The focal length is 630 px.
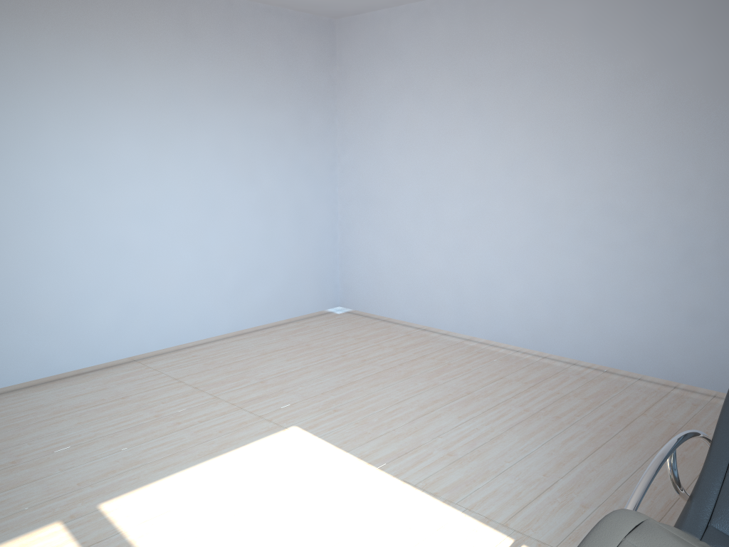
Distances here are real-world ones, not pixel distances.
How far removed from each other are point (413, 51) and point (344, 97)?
0.93m

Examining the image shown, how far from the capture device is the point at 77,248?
4646mm

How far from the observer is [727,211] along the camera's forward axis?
4.08 metres

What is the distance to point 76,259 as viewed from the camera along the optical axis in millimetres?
4647

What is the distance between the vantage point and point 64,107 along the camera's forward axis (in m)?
4.46

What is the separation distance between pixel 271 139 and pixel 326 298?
174cm

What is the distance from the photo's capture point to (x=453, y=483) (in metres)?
3.16

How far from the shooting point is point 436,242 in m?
5.73

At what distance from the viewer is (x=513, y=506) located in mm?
2955

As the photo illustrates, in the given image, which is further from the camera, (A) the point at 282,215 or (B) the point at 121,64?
(A) the point at 282,215

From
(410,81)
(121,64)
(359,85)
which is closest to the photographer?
(121,64)

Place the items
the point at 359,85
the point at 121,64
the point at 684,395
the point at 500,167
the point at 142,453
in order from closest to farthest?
1. the point at 142,453
2. the point at 684,395
3. the point at 121,64
4. the point at 500,167
5. the point at 359,85

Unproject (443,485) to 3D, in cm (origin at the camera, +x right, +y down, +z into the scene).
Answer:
(39, 105, 314)

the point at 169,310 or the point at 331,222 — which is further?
the point at 331,222

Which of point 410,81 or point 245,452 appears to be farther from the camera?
point 410,81

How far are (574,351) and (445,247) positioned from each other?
1.44 metres

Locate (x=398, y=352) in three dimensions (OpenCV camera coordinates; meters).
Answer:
(0.28, 0.66, 5.27)

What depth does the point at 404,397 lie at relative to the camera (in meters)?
4.30

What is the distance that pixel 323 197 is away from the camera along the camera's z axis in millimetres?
6371

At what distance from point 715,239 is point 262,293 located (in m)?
3.75

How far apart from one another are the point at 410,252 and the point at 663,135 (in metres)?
2.43

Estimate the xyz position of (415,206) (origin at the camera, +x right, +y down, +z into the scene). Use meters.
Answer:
(0.47, -0.62, 5.84)

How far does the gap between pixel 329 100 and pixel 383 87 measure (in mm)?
636
